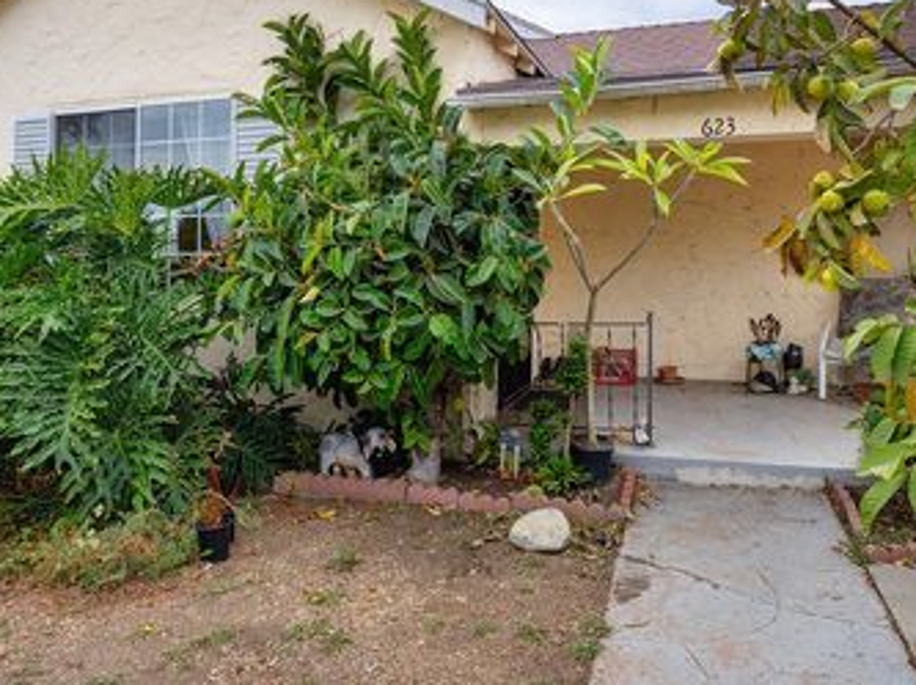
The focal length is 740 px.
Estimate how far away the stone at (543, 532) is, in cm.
451.6
